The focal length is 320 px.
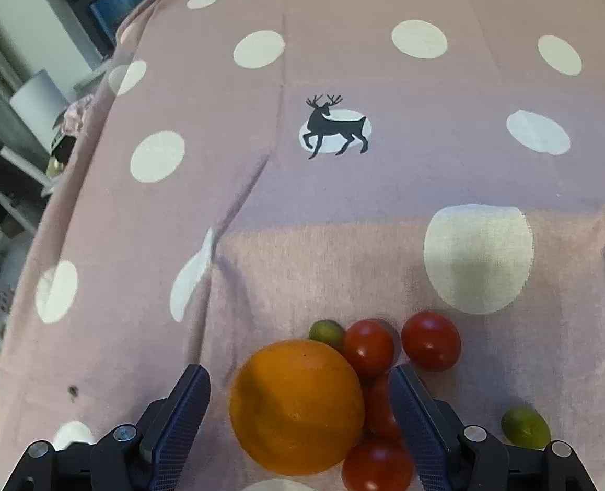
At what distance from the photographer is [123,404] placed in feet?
0.593

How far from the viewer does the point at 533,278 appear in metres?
0.147

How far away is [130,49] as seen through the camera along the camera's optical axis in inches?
15.52

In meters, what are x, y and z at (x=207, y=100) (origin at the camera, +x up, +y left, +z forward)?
(0.174, 0.110, 0.345)

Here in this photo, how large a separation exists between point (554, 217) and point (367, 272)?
0.393 feet

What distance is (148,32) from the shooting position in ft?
1.313

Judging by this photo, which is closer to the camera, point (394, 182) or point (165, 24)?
point (394, 182)

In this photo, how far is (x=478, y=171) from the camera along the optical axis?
0.713ft

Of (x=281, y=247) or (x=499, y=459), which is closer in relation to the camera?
(x=499, y=459)

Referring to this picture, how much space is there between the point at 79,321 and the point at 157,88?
0.992 feet

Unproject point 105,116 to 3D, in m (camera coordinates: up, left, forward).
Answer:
(0.183, 0.261, 0.353)

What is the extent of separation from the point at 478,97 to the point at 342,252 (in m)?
0.240

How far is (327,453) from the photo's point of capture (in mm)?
108

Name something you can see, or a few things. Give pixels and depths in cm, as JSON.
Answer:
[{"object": "orange", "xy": [297, 406], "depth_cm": 11.1}, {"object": "cloth", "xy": [406, 189], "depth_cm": 22.1}]

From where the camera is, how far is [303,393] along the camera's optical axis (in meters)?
0.113

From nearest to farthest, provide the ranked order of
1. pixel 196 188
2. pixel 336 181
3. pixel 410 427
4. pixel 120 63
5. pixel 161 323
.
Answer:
pixel 410 427
pixel 161 323
pixel 336 181
pixel 196 188
pixel 120 63

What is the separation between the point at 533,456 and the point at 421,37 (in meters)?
0.410

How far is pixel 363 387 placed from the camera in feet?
0.447
